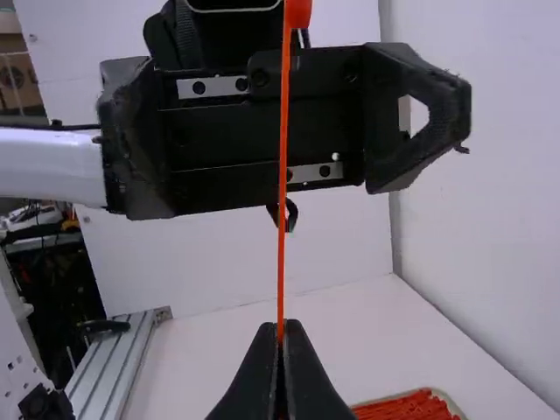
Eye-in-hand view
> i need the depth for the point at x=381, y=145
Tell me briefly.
About 153 millimetres.
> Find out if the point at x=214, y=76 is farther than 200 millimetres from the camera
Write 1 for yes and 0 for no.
0
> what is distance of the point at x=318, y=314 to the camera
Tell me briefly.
I'd estimate 816 millimetres.
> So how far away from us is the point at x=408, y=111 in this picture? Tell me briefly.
The point at x=408, y=111 sits about 157 millimetres away.
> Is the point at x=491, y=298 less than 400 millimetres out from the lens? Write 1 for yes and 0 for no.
0
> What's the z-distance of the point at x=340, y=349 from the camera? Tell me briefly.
Maybe 687 millimetres.
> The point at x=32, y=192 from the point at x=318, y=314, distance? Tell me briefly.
Around 673 millimetres, point to point.
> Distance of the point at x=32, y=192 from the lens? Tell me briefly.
Approximately 260 millimetres.
